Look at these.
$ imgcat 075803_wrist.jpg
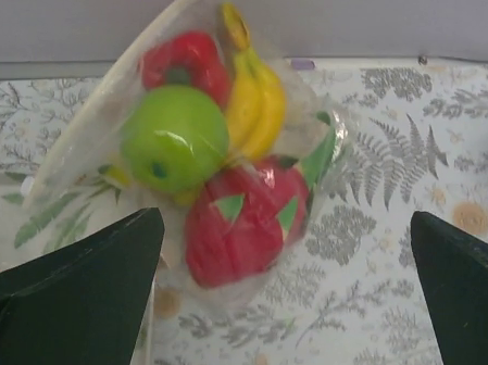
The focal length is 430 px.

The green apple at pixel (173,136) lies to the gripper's left.
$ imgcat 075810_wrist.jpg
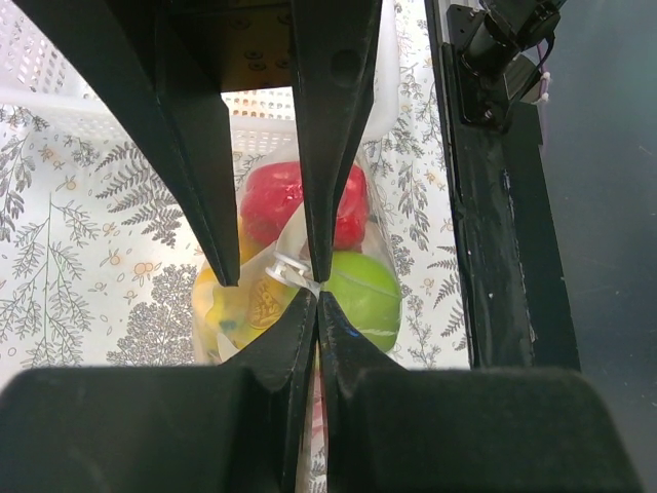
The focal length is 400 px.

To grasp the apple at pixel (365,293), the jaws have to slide right.
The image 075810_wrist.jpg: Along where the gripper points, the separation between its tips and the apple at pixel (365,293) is 4.9 cm.
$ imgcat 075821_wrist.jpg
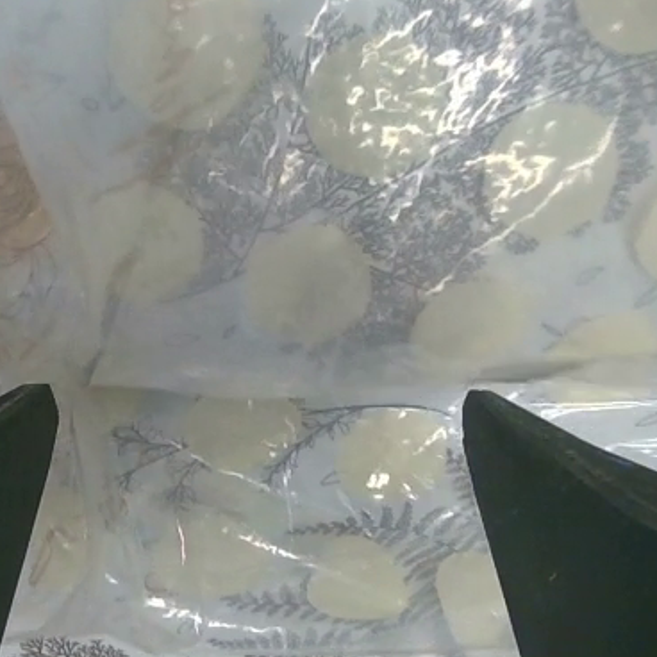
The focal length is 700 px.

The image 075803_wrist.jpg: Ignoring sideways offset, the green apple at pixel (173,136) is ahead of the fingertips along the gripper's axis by 12.4 cm.
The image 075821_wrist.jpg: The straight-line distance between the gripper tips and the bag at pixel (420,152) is 6.4 cm.
